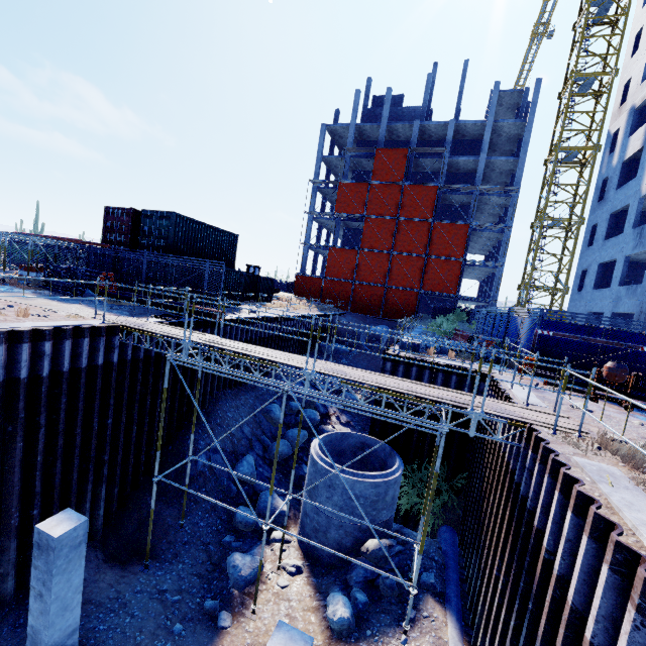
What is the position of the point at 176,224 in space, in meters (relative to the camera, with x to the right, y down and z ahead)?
(-8.41, -5.64, 18.50)

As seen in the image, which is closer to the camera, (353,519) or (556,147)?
(353,519)

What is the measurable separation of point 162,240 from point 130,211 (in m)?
3.00

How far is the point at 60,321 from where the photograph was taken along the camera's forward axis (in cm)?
973

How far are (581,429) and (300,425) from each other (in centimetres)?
705

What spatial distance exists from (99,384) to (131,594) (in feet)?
20.7

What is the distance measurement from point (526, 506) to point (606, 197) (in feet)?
106

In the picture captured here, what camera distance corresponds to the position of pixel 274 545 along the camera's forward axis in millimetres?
11570

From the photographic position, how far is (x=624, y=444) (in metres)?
5.84

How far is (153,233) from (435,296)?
31156mm

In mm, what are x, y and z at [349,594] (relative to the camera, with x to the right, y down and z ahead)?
(765, 7755, 9242)

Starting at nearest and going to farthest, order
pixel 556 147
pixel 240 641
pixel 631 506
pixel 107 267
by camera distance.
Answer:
pixel 631 506 < pixel 240 641 < pixel 107 267 < pixel 556 147

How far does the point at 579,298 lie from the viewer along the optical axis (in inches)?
1135

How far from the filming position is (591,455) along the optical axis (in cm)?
569

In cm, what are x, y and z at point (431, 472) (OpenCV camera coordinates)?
(297, 410, 883)

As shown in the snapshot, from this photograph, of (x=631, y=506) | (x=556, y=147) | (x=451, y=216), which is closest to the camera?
(x=631, y=506)

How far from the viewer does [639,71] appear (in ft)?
84.4

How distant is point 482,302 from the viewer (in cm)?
3734

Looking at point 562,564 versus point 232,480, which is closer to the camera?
point 562,564

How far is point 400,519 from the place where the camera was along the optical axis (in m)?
13.3

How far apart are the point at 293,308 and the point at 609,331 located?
75.6ft

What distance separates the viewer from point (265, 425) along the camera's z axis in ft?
57.4

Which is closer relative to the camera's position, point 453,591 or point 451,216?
point 453,591
